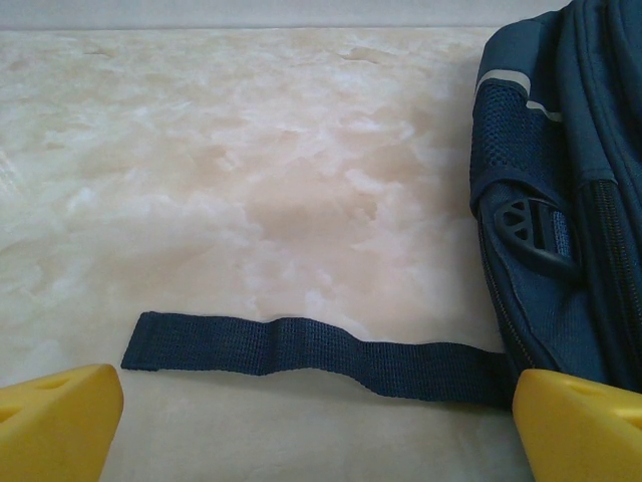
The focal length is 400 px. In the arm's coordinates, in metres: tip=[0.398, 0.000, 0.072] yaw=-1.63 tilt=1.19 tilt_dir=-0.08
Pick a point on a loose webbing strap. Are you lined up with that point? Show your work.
Loose webbing strap: pixel (301, 351)
Spot straight below the gripper: (305, 456)
Offset right in the image: about -0.003 m
Offset up in the image: about 0.035 m
Image right, in the arm's axes = (cos(yaw), sin(yaw)) = (cos(-1.63), sin(-1.63)) = (-0.059, -0.998)
Image up, in the arm's axes = (-sin(yaw), cos(yaw)) = (0.998, -0.059)
Move = offset right * image right + offset up * image up = -0.003 * (-0.059, -0.998) + 0.035 * (0.998, -0.059) = (0.035, 0.001) m
Target = tip + move = (0.398, 0.000) + (0.035, 0.001) = (0.433, 0.001) m
Length of the move = sqrt(0.035^2 + 0.001^2) = 0.035 m
Lined up (within 0.02 m)? 0.035 >= 0.02, so no
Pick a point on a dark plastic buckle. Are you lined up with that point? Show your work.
Dark plastic buckle: pixel (532, 236)
Spot straight below the gripper: (305, 456)
Offset right in the image: about 0.085 m
Offset up in the image: about 0.069 m
Image right, in the arm's axes = (cos(yaw), sin(yaw)) = (cos(-1.63), sin(-1.63)) = (-0.059, -0.998)
Image up, in the arm's axes = (-sin(yaw), cos(yaw)) = (0.998, -0.059)
Move = offset right * image right + offset up * image up = 0.085 * (-0.059, -0.998) + 0.069 * (0.998, -0.059) = (0.064, -0.089) m
Target = tip + move = (0.398, 0.000) + (0.064, -0.089) = (0.462, -0.089) m
Length of the move = sqrt(0.064^2 + (-0.089)^2) = 0.110 m
Lined up (within 0.02 m)? 0.110 >= 0.02, so no
